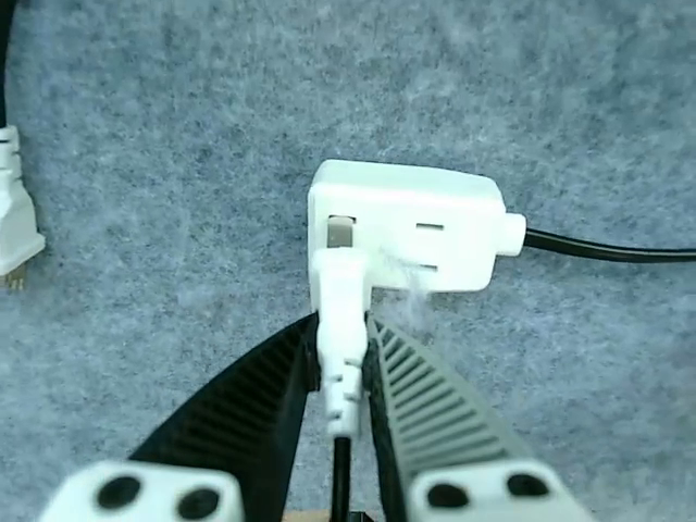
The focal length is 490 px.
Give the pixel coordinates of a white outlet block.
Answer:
(418,207)

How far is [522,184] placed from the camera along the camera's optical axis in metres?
0.144

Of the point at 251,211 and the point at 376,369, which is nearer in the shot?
the point at 376,369

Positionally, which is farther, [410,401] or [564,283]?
[564,283]

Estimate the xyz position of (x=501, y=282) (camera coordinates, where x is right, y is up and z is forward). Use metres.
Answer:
(0.050, -0.007, 0.161)

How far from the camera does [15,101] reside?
13.6 centimetres

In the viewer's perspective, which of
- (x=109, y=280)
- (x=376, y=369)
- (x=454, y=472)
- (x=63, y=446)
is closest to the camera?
(x=454, y=472)

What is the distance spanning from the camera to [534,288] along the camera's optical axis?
162 millimetres

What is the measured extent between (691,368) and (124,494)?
0.621 ft

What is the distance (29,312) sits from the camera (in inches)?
6.90

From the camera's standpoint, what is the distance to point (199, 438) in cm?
8.7

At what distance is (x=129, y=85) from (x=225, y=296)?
72mm

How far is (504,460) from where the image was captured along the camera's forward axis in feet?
0.260

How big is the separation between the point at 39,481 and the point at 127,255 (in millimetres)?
145

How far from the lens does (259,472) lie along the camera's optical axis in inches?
3.22

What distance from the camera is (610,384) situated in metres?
0.184

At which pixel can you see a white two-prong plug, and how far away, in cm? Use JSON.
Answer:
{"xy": [338, 280], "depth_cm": 12.2}

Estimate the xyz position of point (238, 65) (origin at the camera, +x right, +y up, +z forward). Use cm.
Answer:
(-2.9, 5.2, 12.9)

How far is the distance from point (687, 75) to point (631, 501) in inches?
7.39
